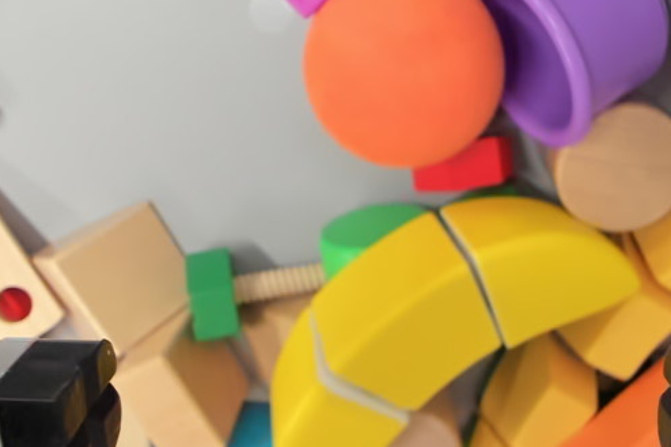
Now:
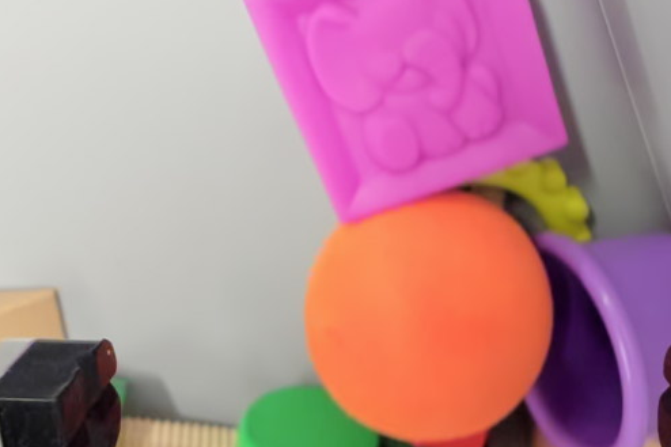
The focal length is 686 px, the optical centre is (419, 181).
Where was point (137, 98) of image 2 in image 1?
[143, 21]
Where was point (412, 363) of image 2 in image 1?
[385, 83]
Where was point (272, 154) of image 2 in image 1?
[258, 24]
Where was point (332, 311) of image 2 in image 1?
[319, 79]
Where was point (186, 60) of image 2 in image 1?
out of view
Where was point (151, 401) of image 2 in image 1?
[252, 262]
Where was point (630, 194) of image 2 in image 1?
out of view
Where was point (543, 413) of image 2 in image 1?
[536, 125]
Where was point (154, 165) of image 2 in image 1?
[177, 70]
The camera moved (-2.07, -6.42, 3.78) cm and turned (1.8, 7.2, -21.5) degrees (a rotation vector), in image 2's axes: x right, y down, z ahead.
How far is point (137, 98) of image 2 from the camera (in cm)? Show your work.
Same point in image 1: (143, 21)
Lens distortion: small
Corrected for the turn = (143, 21) rotated by (-1.8, -7.2, 21.5) degrees = (122, -75)
Disparity in y = -75 − 98 = -173 px
Pixels from centre = -75 − 181 = -256 px
Depth = (focal length × move down − pixels from centre × move ahead) / disparity = (686 × (-6.42) − (-256) × 3.78) / (-173) = (-4404.12 − (-967.68)) / (-173) = -3436.44 / (-173) = 19.9 cm
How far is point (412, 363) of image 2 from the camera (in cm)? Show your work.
Same point in image 1: (385, 83)
Lens distortion: small
Corrected for the turn = (385, 83) rotated by (-1.8, -7.2, 21.5) degrees = (335, 82)
Disparity in y = 82 − 363 = -281 px
Pixels from centre = 82 − 181 = -99 px
Depth = (focal length × move down − pixels from centre × move ahead) / disparity = (686 × (-6.42) − (-99) × 3.78) / (-281) = (-4404.12 − (-374.22)) / (-281) = -4029.9 / (-281) = 14.3 cm
